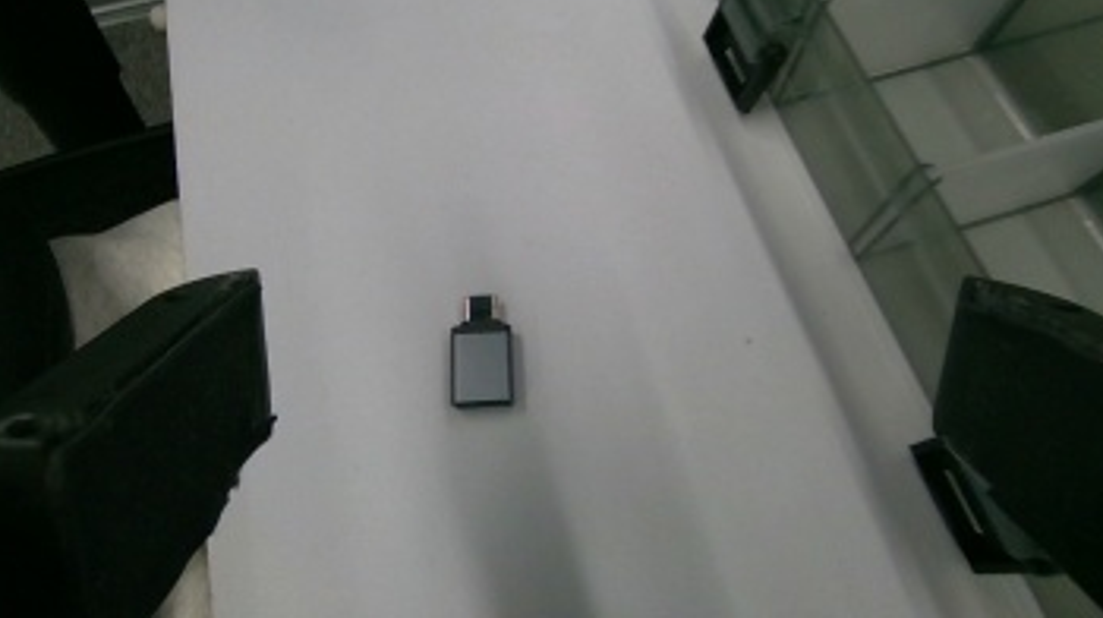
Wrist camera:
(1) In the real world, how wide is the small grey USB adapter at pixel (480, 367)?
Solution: 1.4 cm
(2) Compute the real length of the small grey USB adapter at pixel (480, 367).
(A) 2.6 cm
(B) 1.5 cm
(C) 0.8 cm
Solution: A
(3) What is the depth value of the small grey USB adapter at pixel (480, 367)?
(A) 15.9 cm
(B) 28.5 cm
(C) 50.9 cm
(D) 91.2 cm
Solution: A
